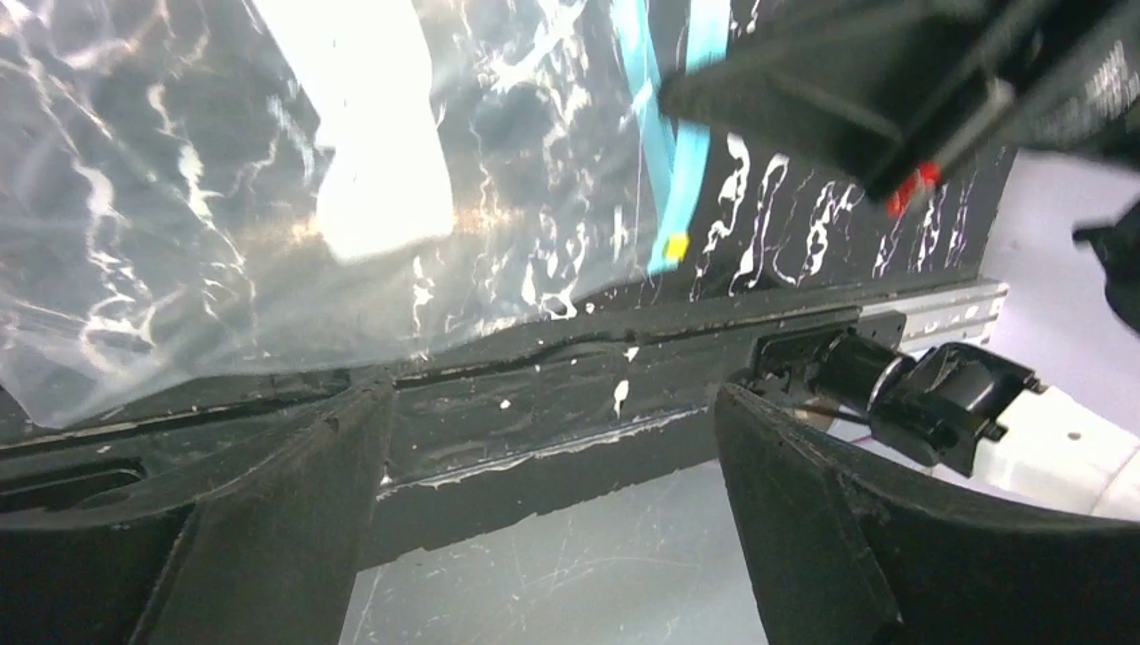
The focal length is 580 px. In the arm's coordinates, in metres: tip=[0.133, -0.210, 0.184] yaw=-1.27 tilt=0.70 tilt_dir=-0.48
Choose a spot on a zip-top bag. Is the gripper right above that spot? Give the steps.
Zip-top bag: pixel (161, 202)
Spot straight below the gripper: (376, 245)
Gap right in the picture ~ -0.085 m
Gap up in the picture ~ 0.030 m
Picture right, in the arm's axes = (cos(yaw), sin(yaw)) = (cos(-1.27), sin(-1.27)) = (0.296, -0.955)
Picture up, in the arm's axes = (-sin(yaw), cos(yaw)) = (0.955, 0.296)
Move = gap right * picture right + gap up * picture up = -0.085 * (0.296, -0.955) + 0.030 * (0.955, 0.296) = (0.003, 0.090) m
New position = tip + move = (0.133, -0.210) + (0.003, 0.090) = (0.136, -0.120) m
Length of the move = sqrt(0.003**2 + 0.090**2) = 0.090 m
Lined up (within 0.02 m)? 0.090 >= 0.02, so no
